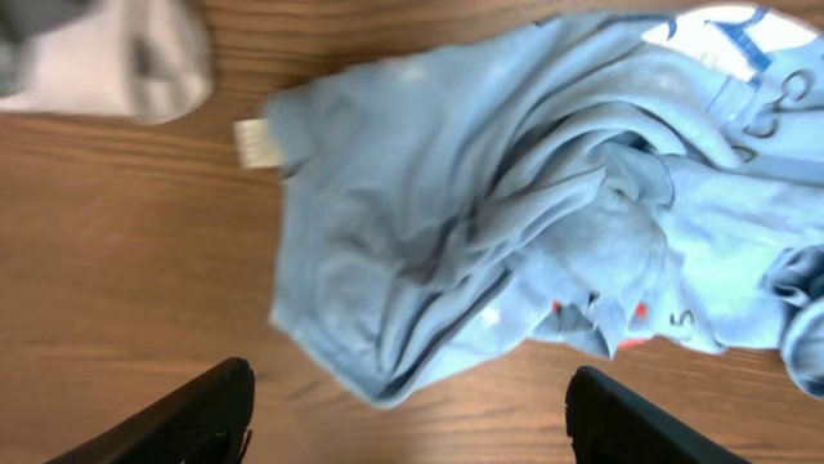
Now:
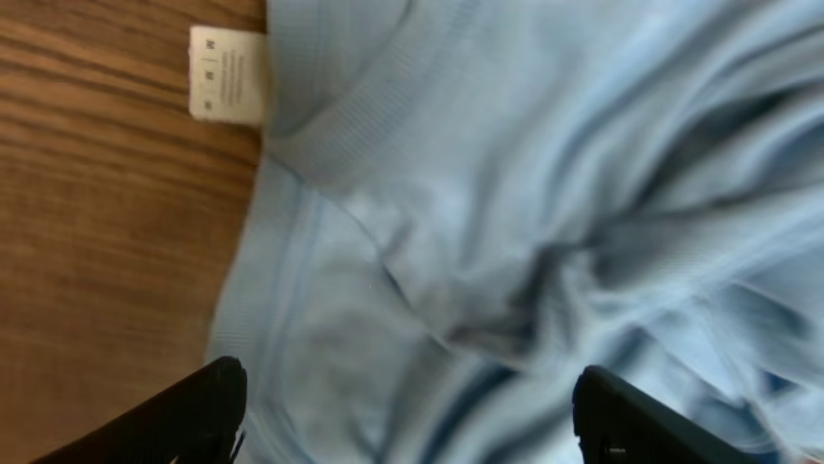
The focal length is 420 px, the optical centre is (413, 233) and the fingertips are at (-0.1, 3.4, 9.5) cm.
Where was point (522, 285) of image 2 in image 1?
[436, 242]
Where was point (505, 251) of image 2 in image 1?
[424, 223]
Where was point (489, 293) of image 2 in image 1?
[421, 247]
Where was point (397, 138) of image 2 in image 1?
[351, 165]
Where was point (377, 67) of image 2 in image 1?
[329, 131]
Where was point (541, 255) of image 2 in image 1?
[447, 223]
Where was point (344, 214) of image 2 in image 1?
[331, 210]
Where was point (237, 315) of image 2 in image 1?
[287, 268]
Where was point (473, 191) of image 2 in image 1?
[400, 189]
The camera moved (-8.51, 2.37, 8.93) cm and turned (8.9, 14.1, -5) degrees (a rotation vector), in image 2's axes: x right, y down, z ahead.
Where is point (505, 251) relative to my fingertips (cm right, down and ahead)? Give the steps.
In image 1: (424, 223)
Lens distortion: small
With the camera's turn undone = (424, 223) rotated by (-8.9, -14.1, 5) degrees = (317, 286)
Shift in x = 317 - 505 = -188 px
Pixels from centre = 317 - 413 = -96 px
Depth = (focal length * move right - pixels from centre * move ahead) / shift = (420 * (-8.51) - (-96) * 8.93) / (-188) = (-3574.2 - (-857.28)) / (-188) = -2716.92 / (-188) = 14.5 cm
Right of the camera = (x - centre x) * depth / focal length = (505 - 413) * 14.5 / 420 = 3.2 cm
Down from the camera = (y - centre y) * depth / focal length = (251 - 233) * 14.5 / 420 = 0.6 cm
From the fingertips = (right, down, depth) - fingertips = (3.2, 0.6, 14.5) - (-0.1, 3.4, 9.5) = (3.3, -2.8, 5.0) cm
Between the fingers? no
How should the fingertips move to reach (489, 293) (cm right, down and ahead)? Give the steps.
In image 1: (421, 247)
Lens distortion: small
With the camera's turn undone = (421, 247) rotated by (-8.9, -14.1, 5) degrees = (311, 311)
Shift in x = 311 - 489 = -178 px
Pixels from centre = 311 - 413 = -102 px
Depth = (focal length * move right - pixels from centre * move ahead) / shift = (420 * (-8.51) - (-102) * 8.93) / (-178) = (-3574.2 - (-910.86)) / (-178) = -2663.34 / (-178) = 15.0 cm
Right of the camera = (x - centre x) * depth / focal length = (489 - 413) * 15.0 / 420 = 2.7 cm
Down from the camera = (y - centre y) * depth / focal length = (293 - 233) * 15.0 / 420 = 2.1 cm
From the fingertips = (right, down, depth) - fingertips = (2.7, 2.1, 15.0) - (-0.1, 3.4, 9.5) = (2.8, -1.3, 5.5) cm
Between the fingers? no
